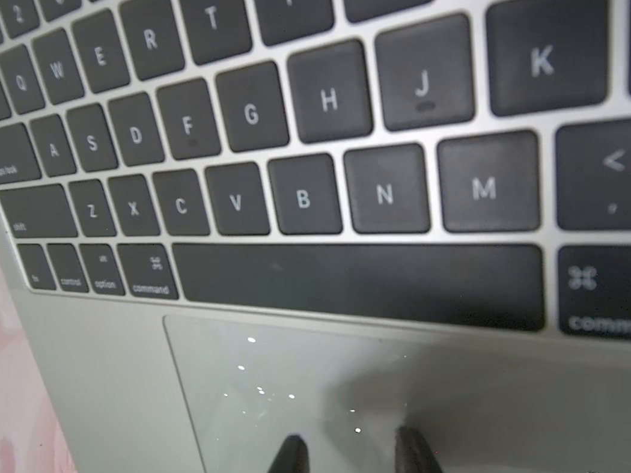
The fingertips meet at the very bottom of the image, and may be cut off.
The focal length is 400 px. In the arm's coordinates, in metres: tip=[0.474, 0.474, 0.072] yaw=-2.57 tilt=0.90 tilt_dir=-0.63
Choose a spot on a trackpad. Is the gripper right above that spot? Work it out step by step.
Trackpad: at (589, 424)
Spot straight below the gripper: (366, 451)
Error right in the image ~ 0.051 m
Error up in the image ~ 0.009 m
Image right, in the arm's axes = (cos(yaw), sin(yaw)) = (cos(-2.57), sin(-2.57)) = (-0.841, -0.541)
Image up, in the arm's axes = (-sin(yaw), cos(yaw)) = (0.541, -0.841)
Move = error right * image right + error up * image up = 0.051 * (-0.841, -0.541) + 0.009 * (0.541, -0.841) = (-0.038, -0.035) m
New position = tip + move = (0.474, 0.474) + (-0.038, -0.035) = (0.436, 0.439) m
Length of the move = sqrt((-0.038)**2 + (-0.035)**2) = 0.052 m
Lined up (within 0.02 m)? 0.052 >= 0.02, so no
